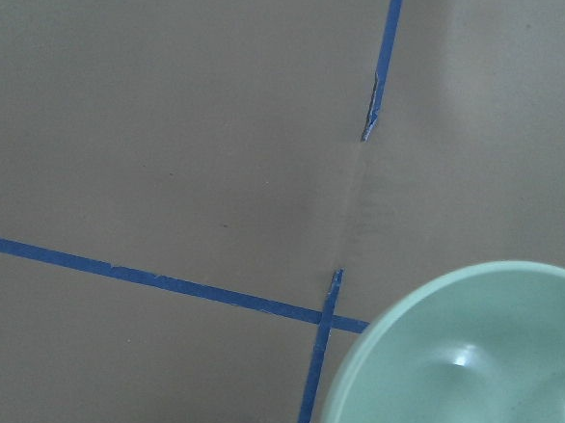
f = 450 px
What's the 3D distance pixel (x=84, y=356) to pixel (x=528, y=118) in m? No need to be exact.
0.41

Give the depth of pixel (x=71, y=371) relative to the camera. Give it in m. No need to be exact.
0.33

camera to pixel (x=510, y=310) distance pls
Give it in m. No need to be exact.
0.19

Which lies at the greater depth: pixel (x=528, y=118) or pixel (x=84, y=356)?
pixel (x=528, y=118)

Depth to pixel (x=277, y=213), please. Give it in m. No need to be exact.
0.35

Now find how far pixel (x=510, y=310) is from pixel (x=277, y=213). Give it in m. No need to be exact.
0.20

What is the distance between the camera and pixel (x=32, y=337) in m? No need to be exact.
0.33

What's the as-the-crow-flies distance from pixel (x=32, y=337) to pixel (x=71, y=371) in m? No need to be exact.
0.04

